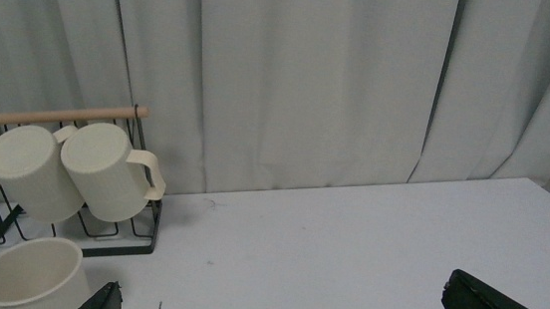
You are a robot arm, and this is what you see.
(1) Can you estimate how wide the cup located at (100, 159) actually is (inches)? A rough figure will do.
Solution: 3 inches
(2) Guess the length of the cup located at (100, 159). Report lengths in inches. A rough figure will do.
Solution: 5 inches
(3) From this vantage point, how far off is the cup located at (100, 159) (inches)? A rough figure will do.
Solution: 17 inches
